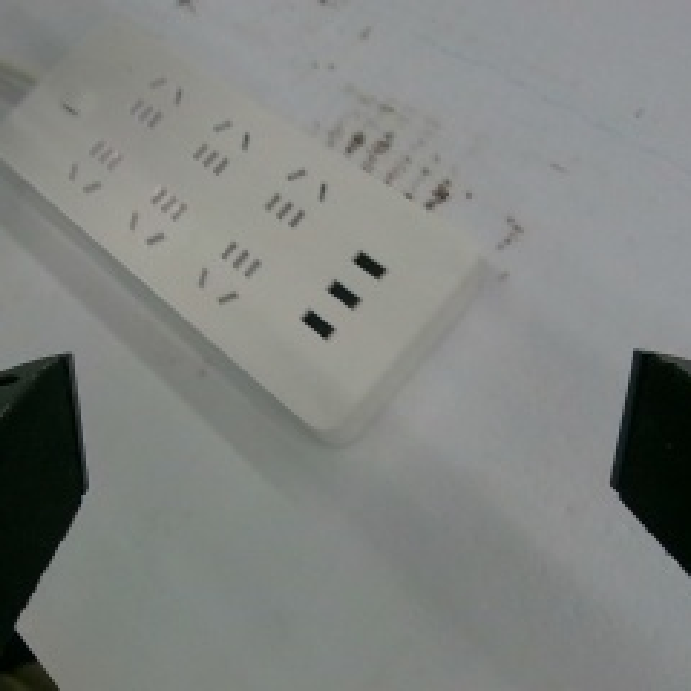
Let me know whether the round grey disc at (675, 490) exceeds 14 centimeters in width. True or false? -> No round grey disc in this image
Width of the strip at (249, 217) please. Answer in centimeters. -> 8.5
